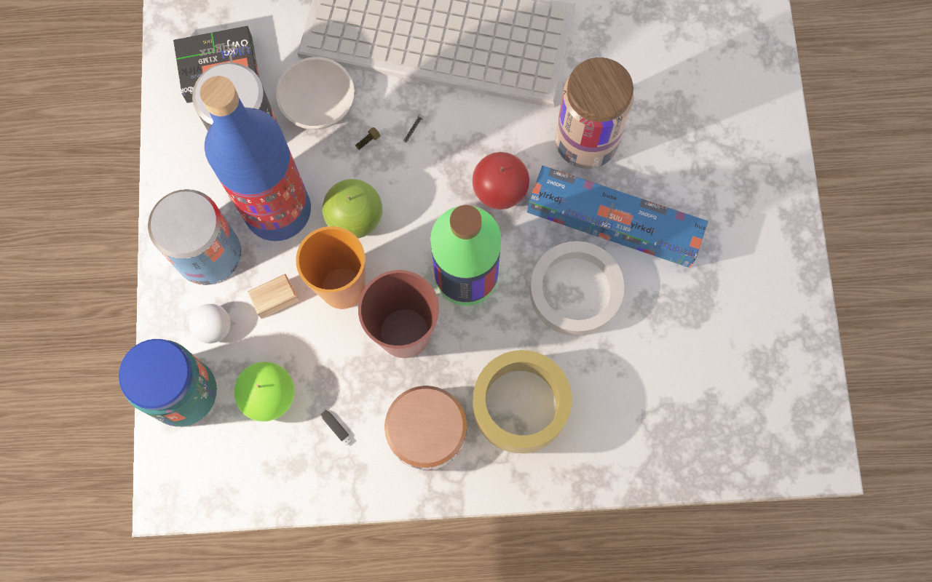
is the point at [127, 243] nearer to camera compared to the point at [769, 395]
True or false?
false
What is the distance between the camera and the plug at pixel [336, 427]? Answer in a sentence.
The estimated depth of the plug at pixel [336, 427] from the camera is 115.7 centimeters.
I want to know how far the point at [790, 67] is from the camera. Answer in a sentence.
In this image, the depth of the point at [790, 67] is roughly 127.1 centimeters.
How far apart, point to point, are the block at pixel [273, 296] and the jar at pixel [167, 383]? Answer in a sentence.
The block at pixel [273, 296] and the jar at pixel [167, 383] are 16.3 centimeters apart.
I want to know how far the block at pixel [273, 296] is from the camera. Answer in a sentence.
From the viewpoint of this photo, the block at pixel [273, 296] is 117.7 centimeters away.
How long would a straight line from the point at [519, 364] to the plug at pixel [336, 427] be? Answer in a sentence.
Going straight from the point at [519, 364] to the plug at pixel [336, 427] covers 20.5 centimeters.
